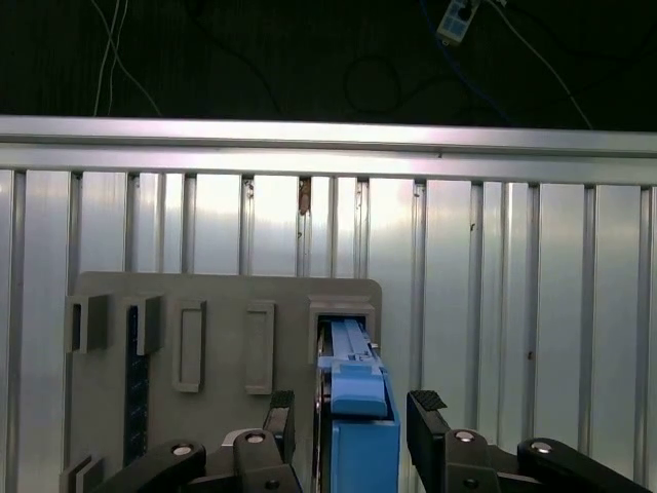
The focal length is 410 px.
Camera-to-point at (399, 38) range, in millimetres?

about 1096 mm

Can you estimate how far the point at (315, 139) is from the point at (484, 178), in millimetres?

about 119 mm

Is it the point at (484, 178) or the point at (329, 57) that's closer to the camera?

the point at (484, 178)

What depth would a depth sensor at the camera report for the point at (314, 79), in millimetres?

about 1099 mm

